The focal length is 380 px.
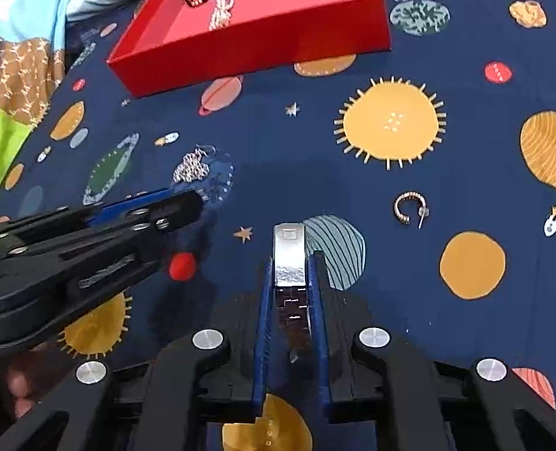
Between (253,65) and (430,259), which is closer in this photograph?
(430,259)

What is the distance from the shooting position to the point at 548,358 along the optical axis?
0.139 metres

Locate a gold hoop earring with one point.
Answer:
[410, 208]

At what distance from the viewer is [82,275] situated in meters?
0.115

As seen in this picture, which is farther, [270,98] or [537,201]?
[270,98]

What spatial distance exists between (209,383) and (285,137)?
0.649 ft

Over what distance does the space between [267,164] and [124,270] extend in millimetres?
138

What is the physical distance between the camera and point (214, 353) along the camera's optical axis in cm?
7.8

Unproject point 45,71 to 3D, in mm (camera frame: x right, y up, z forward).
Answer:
(-349, 214, 450)

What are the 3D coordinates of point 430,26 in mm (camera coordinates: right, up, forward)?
(122, 156, 254)

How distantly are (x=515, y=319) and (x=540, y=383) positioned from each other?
3.6cm

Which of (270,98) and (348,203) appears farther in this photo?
(270,98)

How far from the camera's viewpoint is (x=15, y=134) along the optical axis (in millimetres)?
440

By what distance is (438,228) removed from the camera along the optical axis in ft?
0.618

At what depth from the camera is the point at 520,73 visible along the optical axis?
20.8 centimetres

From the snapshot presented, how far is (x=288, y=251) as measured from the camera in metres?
0.127

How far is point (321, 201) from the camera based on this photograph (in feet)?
0.721

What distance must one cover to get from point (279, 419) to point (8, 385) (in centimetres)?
12.8

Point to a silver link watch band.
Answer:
[291,282]
